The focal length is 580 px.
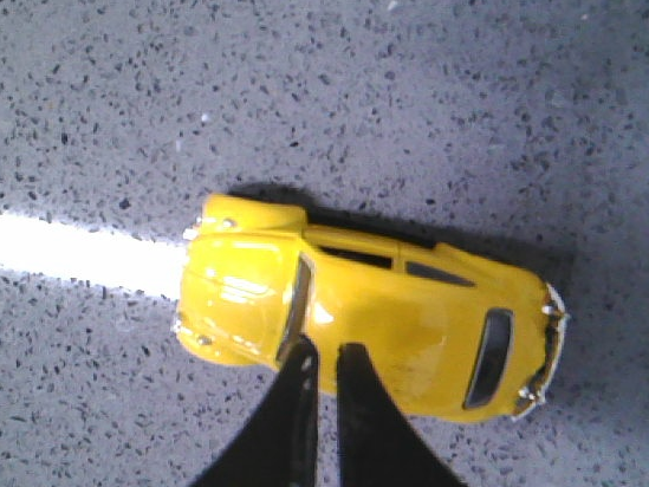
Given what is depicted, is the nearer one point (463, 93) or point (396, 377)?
point (396, 377)

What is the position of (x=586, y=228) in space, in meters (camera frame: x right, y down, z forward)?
(0.077, -0.004, 0.171)

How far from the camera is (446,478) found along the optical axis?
7.1 centimetres

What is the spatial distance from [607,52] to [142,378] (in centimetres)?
17.0

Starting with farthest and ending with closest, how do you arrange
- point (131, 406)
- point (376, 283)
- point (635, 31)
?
1. point (131, 406)
2. point (635, 31)
3. point (376, 283)

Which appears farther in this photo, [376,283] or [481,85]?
[481,85]

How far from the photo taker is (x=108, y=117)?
6.93 inches

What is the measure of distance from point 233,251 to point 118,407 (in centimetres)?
7.3

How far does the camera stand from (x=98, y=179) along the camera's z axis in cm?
17.8

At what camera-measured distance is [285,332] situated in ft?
0.484

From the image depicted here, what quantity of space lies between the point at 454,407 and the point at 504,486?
0.051 metres

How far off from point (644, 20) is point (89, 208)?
0.172 metres

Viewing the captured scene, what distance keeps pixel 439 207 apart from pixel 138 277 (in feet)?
0.312

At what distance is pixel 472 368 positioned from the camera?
146mm

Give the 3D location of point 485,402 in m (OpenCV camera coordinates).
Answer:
(0.041, 0.041, 0.150)

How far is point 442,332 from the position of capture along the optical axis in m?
0.143

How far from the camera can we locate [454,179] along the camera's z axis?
0.563 ft

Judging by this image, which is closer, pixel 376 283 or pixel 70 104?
pixel 376 283

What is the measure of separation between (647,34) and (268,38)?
0.107m

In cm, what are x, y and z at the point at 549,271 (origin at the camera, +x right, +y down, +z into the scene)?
(6.7, 0.8, 17.3)

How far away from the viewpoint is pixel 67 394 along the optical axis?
18.7 centimetres

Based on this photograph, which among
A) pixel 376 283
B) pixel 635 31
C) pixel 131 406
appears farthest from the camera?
pixel 131 406

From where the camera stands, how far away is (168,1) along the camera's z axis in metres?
0.171
